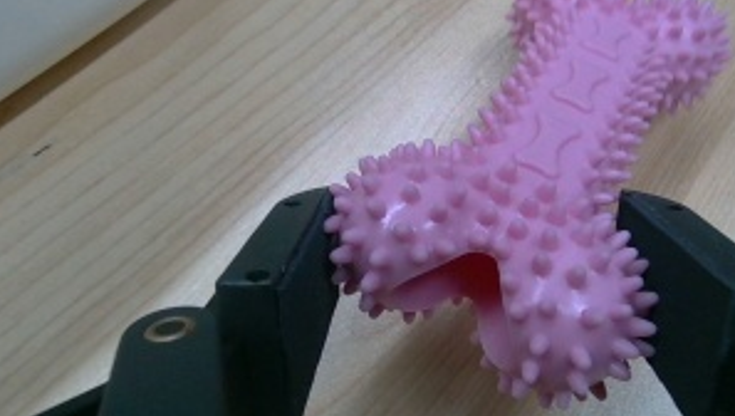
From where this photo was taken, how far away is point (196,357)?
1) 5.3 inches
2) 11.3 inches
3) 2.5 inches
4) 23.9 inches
3

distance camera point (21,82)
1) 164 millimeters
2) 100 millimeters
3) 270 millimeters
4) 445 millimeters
1

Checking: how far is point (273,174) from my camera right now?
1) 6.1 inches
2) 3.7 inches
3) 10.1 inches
1

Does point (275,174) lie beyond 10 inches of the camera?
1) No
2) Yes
1

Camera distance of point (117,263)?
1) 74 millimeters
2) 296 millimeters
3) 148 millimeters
3

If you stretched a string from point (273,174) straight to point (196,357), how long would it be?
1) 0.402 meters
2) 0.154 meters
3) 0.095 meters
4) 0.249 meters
3

